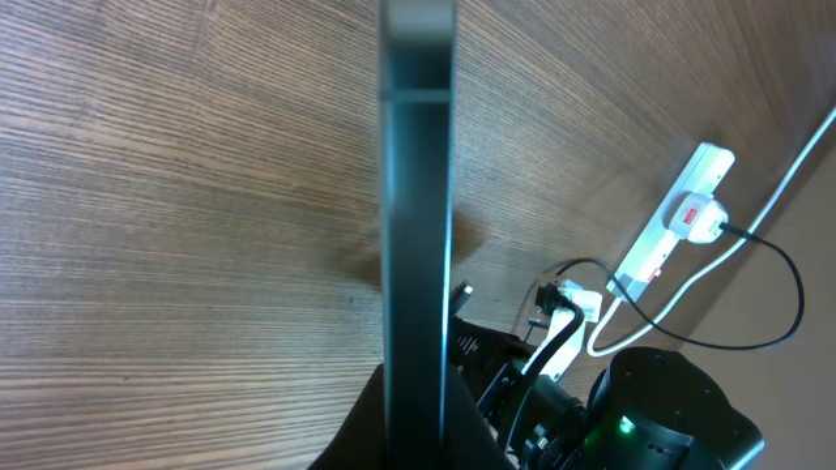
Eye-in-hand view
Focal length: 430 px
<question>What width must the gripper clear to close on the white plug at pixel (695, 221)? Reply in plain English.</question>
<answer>The width across the white plug at pixel (695, 221) works out to 0.058 metres.</answer>
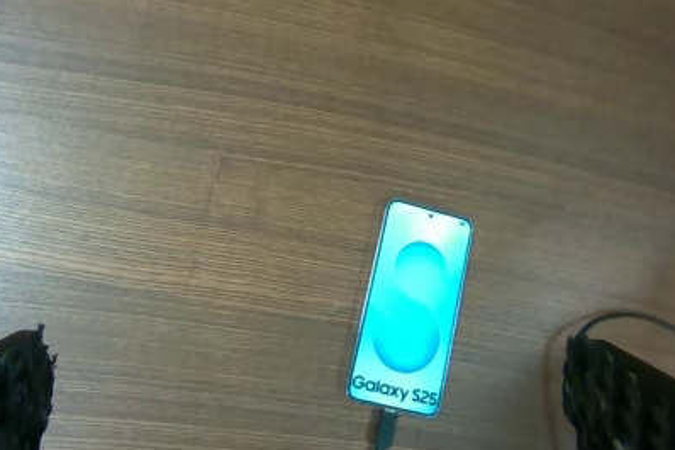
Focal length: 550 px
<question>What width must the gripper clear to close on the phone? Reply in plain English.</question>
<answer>The width across the phone works out to 0.069 metres.</answer>
